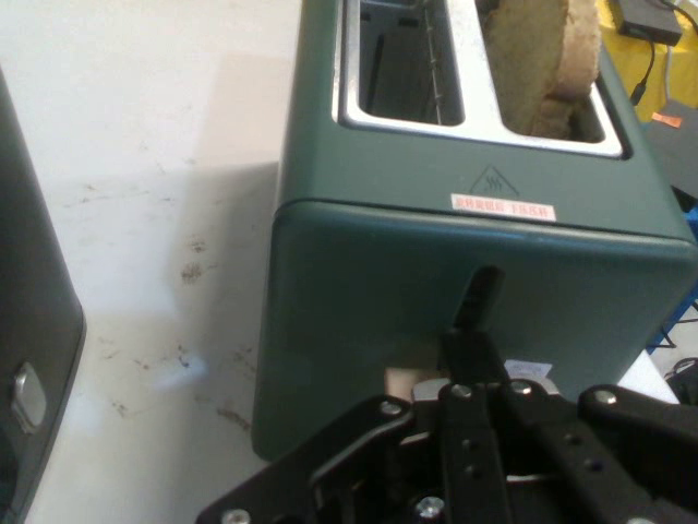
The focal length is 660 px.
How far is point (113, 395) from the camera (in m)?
0.300
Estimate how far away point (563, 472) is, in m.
0.107
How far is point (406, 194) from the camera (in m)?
0.183
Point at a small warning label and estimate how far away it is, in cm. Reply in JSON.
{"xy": [464, 202], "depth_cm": 18.5}
